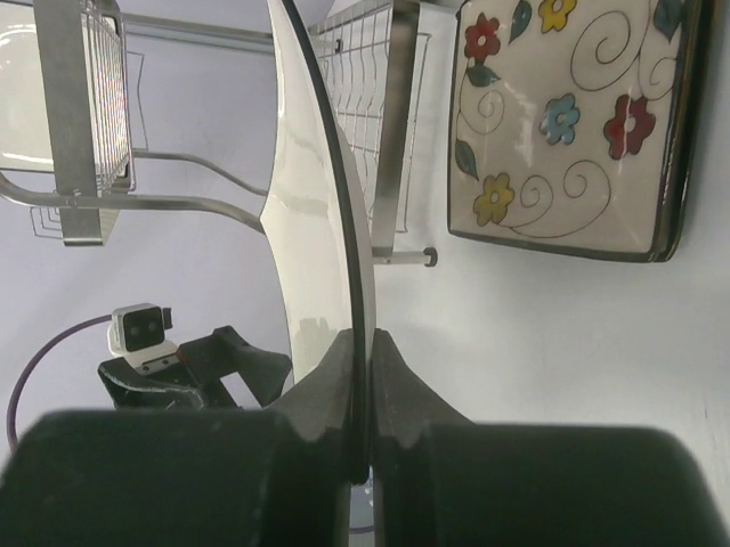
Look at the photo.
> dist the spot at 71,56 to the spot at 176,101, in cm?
I'd say 58.8 centimeters.
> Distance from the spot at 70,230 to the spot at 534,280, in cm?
About 39.5 centimeters.
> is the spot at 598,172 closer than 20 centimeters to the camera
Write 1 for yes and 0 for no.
0
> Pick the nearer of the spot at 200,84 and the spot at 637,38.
The spot at 637,38 is closer.
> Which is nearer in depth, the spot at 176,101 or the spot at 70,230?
The spot at 70,230 is nearer the lens.
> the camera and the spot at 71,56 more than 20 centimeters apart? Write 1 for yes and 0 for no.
1
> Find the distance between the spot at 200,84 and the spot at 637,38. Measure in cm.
I get 84.4 centimeters.
